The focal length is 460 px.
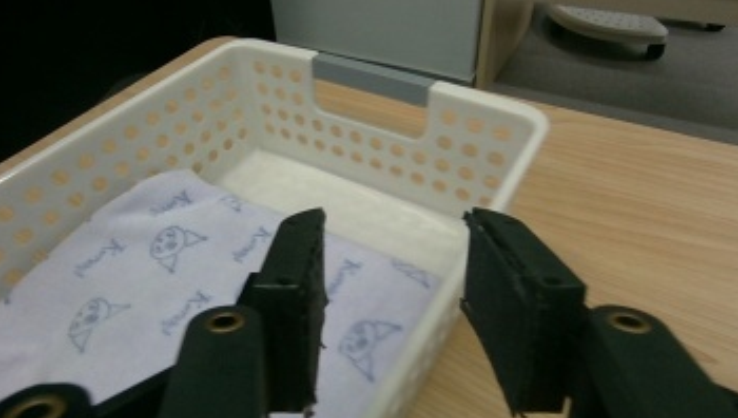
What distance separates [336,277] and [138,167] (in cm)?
14.0

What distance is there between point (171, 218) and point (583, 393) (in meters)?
0.23

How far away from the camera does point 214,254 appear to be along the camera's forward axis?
0.782ft

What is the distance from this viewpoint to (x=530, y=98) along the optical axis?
142.7 centimetres

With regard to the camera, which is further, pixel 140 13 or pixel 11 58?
pixel 140 13

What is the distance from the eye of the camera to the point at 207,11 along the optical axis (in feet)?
3.87

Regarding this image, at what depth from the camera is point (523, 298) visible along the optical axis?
75 mm

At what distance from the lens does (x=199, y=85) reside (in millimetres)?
286

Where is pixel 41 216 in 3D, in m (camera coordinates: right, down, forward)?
(-0.167, 0.004, 0.227)

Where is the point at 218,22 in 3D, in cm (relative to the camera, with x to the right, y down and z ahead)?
(-40.1, -49.7, 121.4)

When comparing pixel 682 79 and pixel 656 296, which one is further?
pixel 682 79

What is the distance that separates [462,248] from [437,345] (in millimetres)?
96

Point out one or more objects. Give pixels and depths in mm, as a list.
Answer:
- basket wall (416,366): 148 mm
- cloth (131,271): 227 mm

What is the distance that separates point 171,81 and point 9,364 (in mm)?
167

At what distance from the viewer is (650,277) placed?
25.0 cm

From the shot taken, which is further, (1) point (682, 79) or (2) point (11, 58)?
(1) point (682, 79)

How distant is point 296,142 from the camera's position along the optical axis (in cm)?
32.4

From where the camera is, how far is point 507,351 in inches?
3.21
